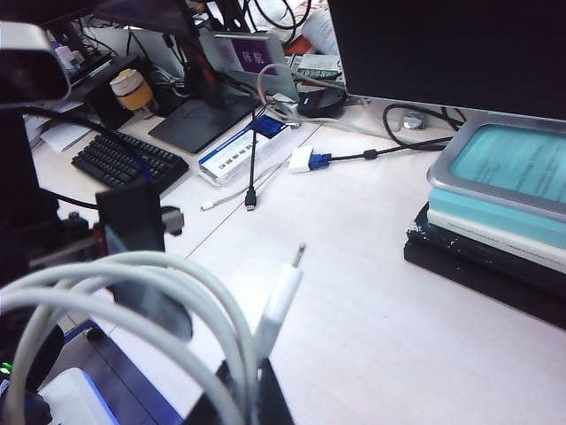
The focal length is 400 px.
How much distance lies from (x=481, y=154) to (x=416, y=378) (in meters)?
0.278

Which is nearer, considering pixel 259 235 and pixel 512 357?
pixel 512 357

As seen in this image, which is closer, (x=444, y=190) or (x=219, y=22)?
(x=444, y=190)

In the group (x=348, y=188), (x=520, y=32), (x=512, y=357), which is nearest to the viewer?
(x=520, y=32)

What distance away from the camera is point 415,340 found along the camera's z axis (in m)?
0.466

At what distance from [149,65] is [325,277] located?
3.219 feet

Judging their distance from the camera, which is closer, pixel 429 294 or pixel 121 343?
pixel 429 294

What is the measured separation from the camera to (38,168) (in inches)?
44.59

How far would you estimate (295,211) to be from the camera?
0.682m

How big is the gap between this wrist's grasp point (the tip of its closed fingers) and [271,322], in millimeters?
11

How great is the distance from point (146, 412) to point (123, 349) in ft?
3.288

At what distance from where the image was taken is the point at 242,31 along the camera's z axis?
96.2 cm

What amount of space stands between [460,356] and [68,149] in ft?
3.777

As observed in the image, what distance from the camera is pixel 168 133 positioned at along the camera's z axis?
3.331ft

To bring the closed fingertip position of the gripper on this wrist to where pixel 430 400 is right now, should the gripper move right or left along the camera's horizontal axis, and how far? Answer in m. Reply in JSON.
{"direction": "right", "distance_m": 0.156}

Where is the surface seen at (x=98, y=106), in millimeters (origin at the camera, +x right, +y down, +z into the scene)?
(-532, -293, 1135)

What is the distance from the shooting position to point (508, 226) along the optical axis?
438 millimetres

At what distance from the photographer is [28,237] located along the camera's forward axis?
17.1cm

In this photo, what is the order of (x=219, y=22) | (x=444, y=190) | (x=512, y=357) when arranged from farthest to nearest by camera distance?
1. (x=219, y=22)
2. (x=444, y=190)
3. (x=512, y=357)

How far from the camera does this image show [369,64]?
19.19 inches

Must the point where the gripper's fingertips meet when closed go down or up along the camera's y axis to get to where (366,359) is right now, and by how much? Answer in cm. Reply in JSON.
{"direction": "down", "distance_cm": 13.5}

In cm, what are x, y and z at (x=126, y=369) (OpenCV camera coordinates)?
(-63.0, 61.9, 158.1)

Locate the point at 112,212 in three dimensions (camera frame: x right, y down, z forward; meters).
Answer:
(-0.075, 0.000, 0.174)

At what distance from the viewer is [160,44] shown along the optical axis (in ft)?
3.773

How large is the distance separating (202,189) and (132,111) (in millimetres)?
505

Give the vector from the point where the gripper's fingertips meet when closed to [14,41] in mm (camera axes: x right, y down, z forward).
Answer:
(-83, -94, 39)

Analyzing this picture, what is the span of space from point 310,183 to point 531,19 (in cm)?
42.6
